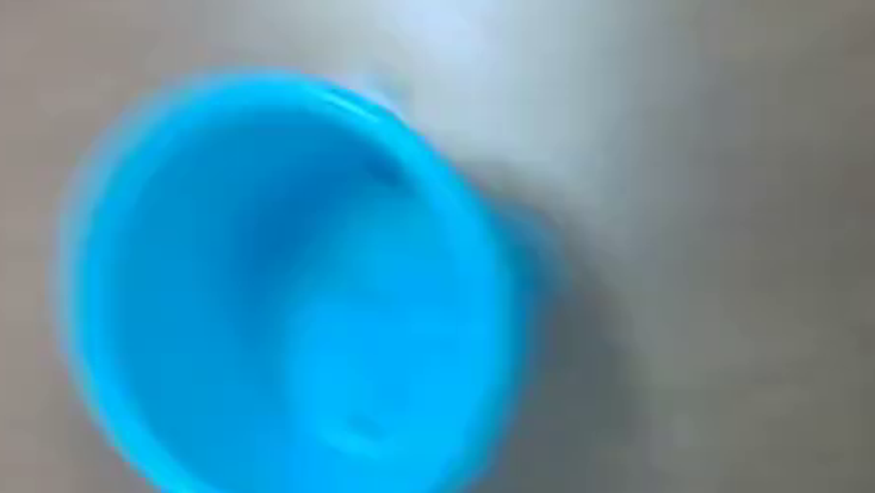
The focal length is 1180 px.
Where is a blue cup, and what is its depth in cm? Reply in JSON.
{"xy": [293, 307], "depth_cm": 32.6}
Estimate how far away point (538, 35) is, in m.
0.313
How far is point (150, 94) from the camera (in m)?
0.337
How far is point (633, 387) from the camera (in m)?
0.319
